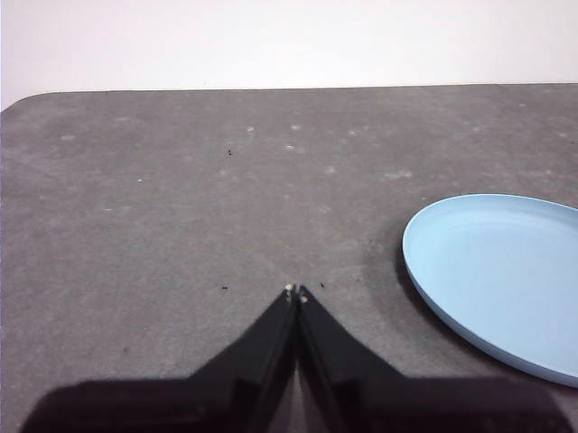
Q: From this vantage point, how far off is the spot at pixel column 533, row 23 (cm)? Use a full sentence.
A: Along the camera's viewing axis, the spot at pixel column 533, row 23 is 74.0 cm out.
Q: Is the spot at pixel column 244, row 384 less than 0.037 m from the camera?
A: No
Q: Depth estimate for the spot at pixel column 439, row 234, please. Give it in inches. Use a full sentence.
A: The distance from the camera to the spot at pixel column 439, row 234 is 14.0 in.
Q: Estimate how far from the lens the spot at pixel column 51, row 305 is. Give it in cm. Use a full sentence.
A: Relative to the camera, the spot at pixel column 51, row 305 sits at a depth of 28.5 cm.
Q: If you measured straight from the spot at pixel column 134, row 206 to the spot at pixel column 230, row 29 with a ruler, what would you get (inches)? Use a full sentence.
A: A string stretched from the spot at pixel column 134, row 206 to the spot at pixel column 230, row 29 would measure 16.5 in.
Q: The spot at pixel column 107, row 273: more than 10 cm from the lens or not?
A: Yes
